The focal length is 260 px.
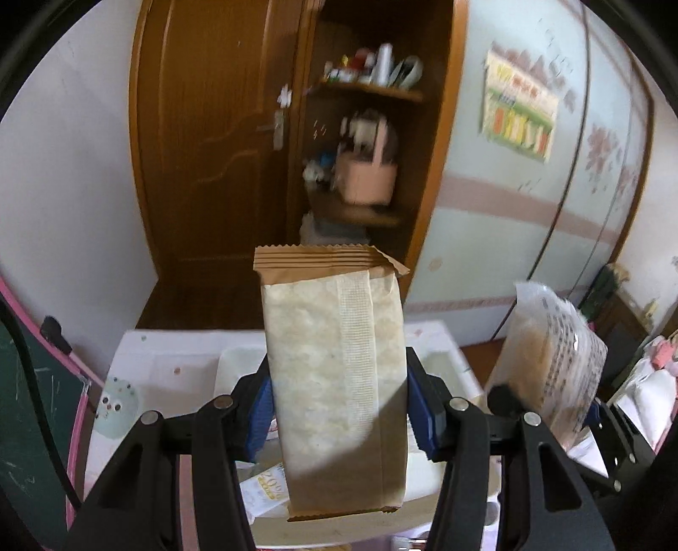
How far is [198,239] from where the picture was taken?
4.281ft

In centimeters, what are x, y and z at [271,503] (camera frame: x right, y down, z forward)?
(-6.8, 22.2, 19.3)

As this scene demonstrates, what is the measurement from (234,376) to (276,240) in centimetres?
117.6

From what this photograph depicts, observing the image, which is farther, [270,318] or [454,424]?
[270,318]

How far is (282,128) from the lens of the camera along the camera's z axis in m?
1.03

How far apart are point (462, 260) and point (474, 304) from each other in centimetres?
31.1

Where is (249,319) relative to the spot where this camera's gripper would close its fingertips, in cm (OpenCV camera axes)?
(-46.9, 13.8, 119.6)

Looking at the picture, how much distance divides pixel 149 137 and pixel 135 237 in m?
0.54

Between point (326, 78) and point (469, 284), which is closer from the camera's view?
point (326, 78)

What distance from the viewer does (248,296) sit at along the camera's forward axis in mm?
1458

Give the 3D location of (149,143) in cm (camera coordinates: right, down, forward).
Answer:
(-94.2, -72.2, 90.1)

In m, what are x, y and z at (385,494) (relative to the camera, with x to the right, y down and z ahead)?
(0.020, 0.087, 0.083)

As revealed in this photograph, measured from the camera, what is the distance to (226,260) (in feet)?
4.67

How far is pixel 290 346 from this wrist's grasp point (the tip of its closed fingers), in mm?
45

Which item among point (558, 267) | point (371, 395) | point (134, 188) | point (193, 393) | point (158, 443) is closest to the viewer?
point (158, 443)

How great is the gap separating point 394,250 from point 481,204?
35.7cm

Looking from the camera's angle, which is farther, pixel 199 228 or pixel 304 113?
pixel 199 228

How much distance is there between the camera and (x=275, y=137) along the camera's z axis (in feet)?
3.46

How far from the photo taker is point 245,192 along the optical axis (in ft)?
3.95

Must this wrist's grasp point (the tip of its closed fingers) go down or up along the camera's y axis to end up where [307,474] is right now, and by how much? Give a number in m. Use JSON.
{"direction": "down", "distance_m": 0.039}

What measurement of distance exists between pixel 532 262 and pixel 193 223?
177.5 centimetres

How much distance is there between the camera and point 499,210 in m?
0.79

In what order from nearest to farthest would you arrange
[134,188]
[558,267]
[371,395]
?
[371,395] → [134,188] → [558,267]

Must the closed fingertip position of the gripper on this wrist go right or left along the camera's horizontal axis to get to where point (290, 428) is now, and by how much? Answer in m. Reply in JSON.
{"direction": "left", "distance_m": 0.018}

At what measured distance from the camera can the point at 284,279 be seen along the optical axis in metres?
0.10

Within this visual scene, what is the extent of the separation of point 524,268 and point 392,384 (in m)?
1.29

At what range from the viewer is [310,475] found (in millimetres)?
82
